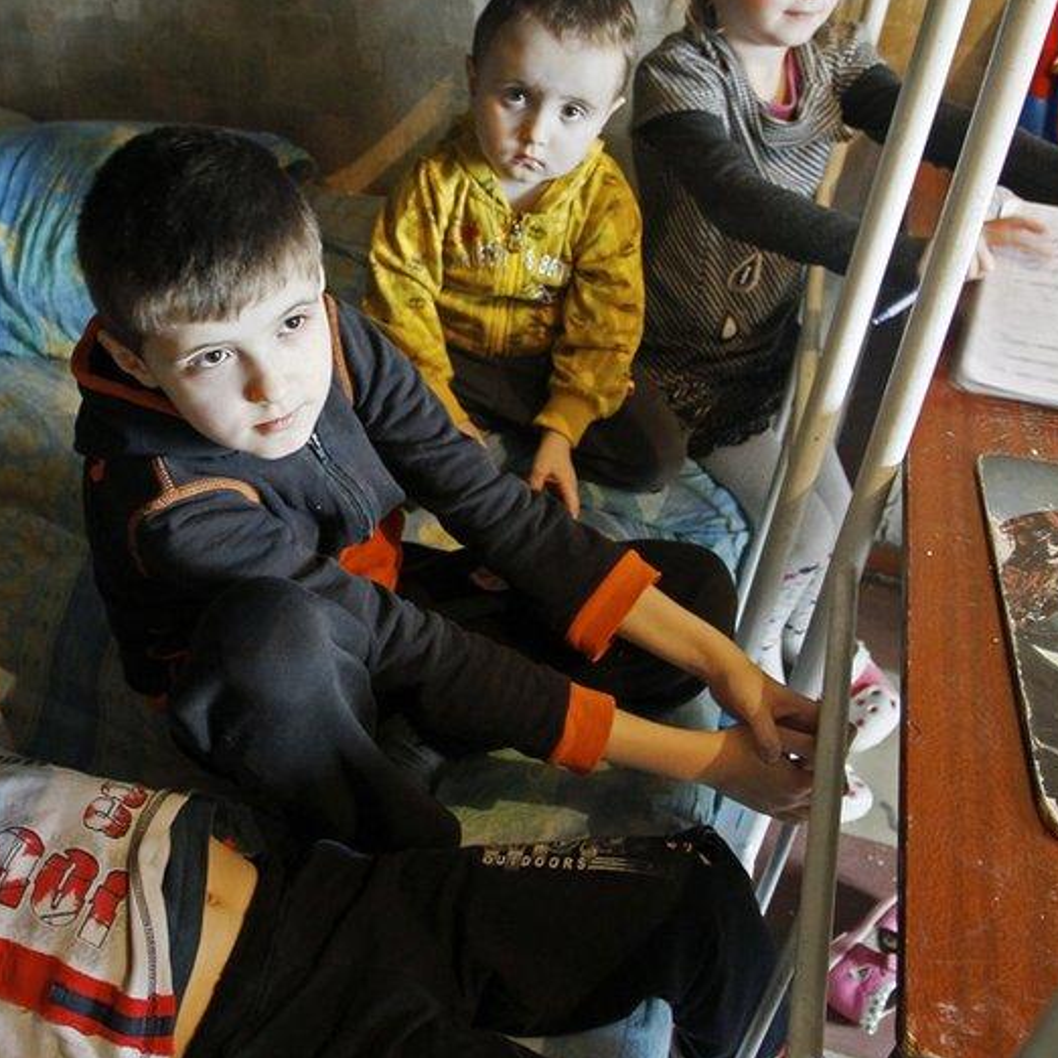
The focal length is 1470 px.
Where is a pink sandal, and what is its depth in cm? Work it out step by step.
Position in the image: (866, 967)
Endpoints: (852, 1022), (886, 896)
Apparent size = √((886 - 852)² + (1022 - 896)²) = 131 px
True size ≈ 11.9 cm
Distance = focal length · true size / apparent size = 1470 · 11.9 / 131 = 133.5 cm
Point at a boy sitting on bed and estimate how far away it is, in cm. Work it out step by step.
Position in the image: (311, 536)
Endpoints: (80, 256), (791, 815)
Apparent size = √((791 - 80)² + (815 - 256)²) = 904 px
True size ≈ 65.1 cm
Distance = focal length · true size / apparent size = 1470 · 65.1 / 904 = 105.9 cm
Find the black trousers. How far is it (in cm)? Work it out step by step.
Position in the image: (481, 959)
Endpoints: (213, 996), (761, 927)
Apparent size = √((761 - 213)² + (996 - 927)²) = 552 px
True size ≈ 37.1 cm
Distance = focal length · true size / apparent size = 1470 · 37.1 / 552 = 98.8 cm
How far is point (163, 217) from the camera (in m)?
0.97
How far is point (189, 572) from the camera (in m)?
1.04
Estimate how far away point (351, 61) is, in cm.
189.8
